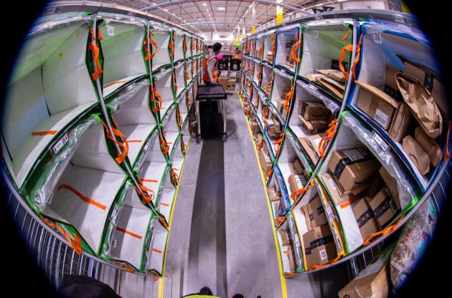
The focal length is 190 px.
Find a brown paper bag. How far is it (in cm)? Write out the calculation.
Position in the image: (420, 104)
Edges: (400, 72), (440, 134)
Apparent size = √((440 - 400)² + (134 - 72)²) = 74 px
Real size ≈ 32.0 cm
Distance from the camera = focal length · real size / apparent size = 190 · 32.0 / 74 = 82.2 cm
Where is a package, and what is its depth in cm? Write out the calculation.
Position in the image: (413, 243)
Edges: (394, 286), (432, 200)
Apparent size = √((432 - 394)² + (286 - 200)²) = 94 px
Real size ≈ 45.6 cm
Distance from the camera = focal length · real size / apparent size = 190 · 45.6 / 94 = 92.2 cm
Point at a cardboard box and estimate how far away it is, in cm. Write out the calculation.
Position in the image: (352, 167)
Edges: (328, 167), (379, 165)
Apparent size = √((379 - 328)² + (167 - 165)²) = 51 px
Real size ≈ 33.2 cm
Distance from the camera = focal length · real size / apparent size = 190 · 33.2 / 51 = 123.7 cm
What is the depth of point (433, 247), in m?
0.870
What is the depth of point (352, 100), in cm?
117.9
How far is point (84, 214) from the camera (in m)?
1.205
